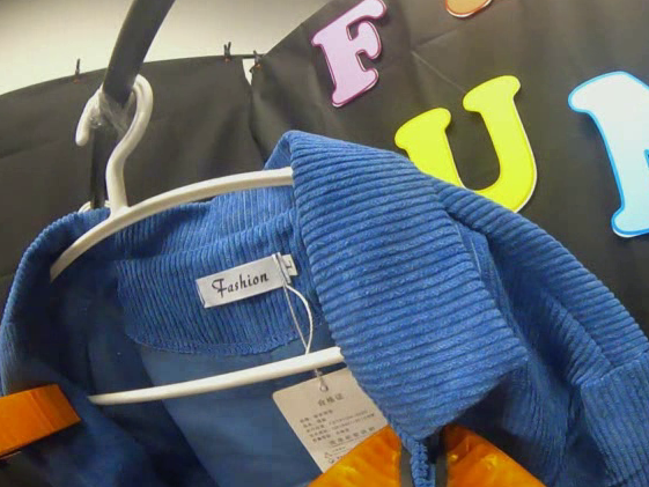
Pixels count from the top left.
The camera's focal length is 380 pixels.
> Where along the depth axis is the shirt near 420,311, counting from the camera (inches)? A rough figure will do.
About 4 inches
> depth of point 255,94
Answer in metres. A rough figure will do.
About 1.24 metres
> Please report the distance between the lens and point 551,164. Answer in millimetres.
About 530 millimetres
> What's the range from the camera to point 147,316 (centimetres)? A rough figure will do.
About 17 centimetres
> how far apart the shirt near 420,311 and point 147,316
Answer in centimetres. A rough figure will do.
About 14 centimetres
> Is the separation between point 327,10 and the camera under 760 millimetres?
Nope
